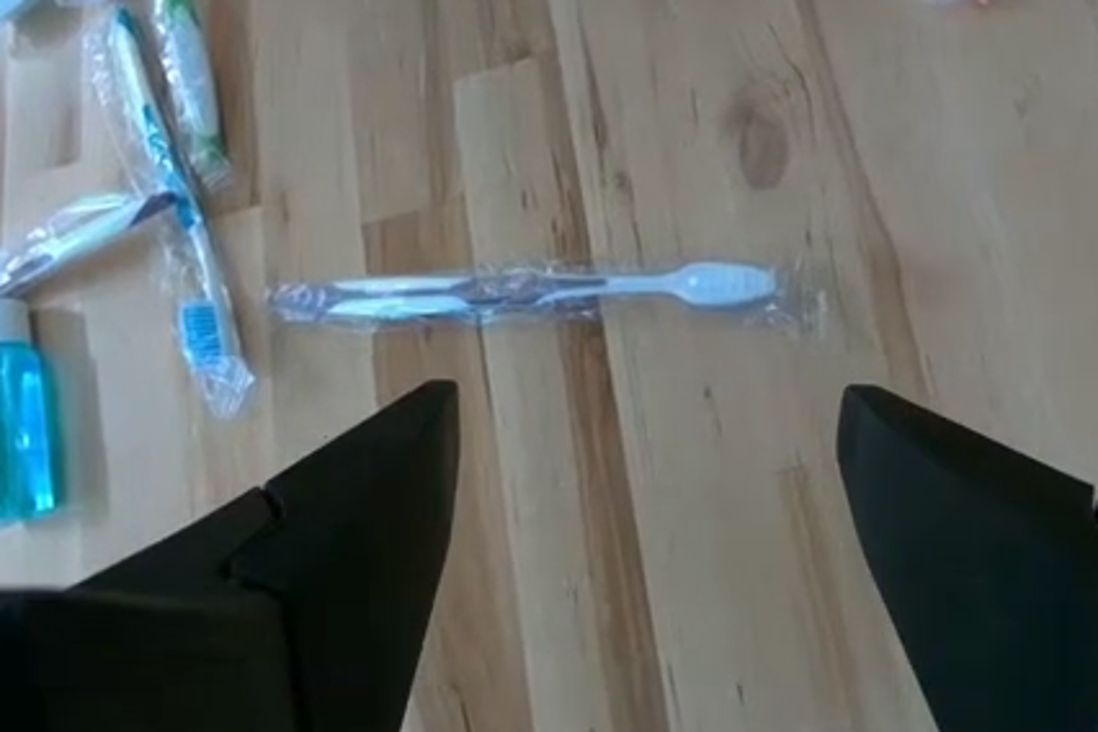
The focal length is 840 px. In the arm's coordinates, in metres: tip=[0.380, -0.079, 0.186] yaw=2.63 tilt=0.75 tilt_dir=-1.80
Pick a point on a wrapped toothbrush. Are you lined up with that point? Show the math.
Wrapped toothbrush: pixel (521, 295)
Spot straight below the gripper: (750, 536)
Error right in the image ~ -0.073 m
Error up in the image ~ 0.084 m
Image right, in the arm's axes = (cos(yaw), sin(yaw)) = (cos(2.63), sin(2.63)) = (-0.872, 0.490)
Image up, in the arm's axes = (-sin(yaw), cos(yaw)) = (-0.490, -0.872)
Move = error right * image right + error up * image up = -0.073 * (-0.872, 0.490) + 0.084 * (-0.490, -0.872) = (0.022, -0.109) m
New position = tip + move = (0.380, -0.079) + (0.022, -0.109) = (0.402, -0.188) m
Distance to move = sqrt(0.022**2 + (-0.109)**2) = 0.111 m
Lined up (within 0.02 m)? 0.111 >= 0.02, so no
